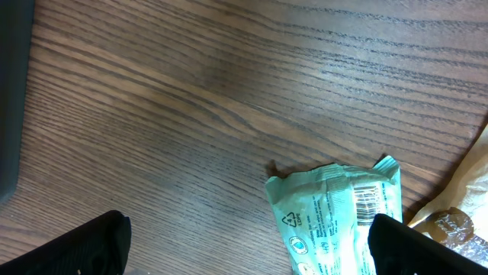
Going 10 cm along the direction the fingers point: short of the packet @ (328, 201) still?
No.

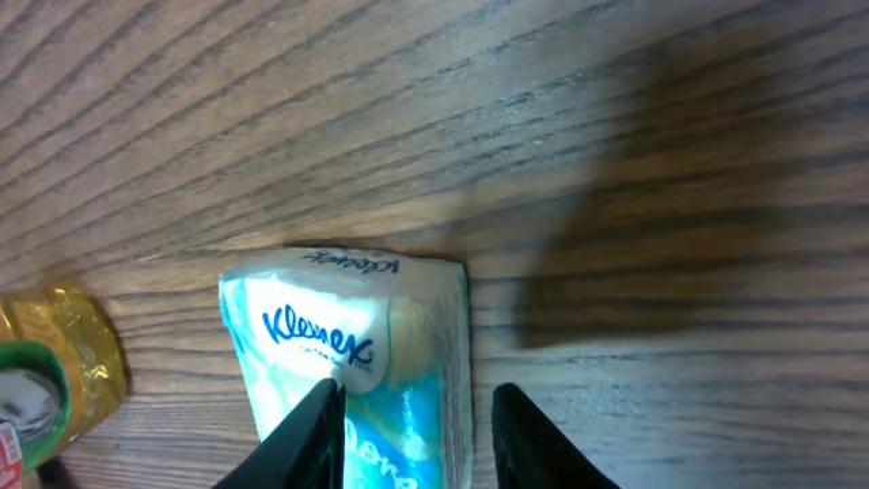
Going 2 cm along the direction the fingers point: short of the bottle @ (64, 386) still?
Yes.

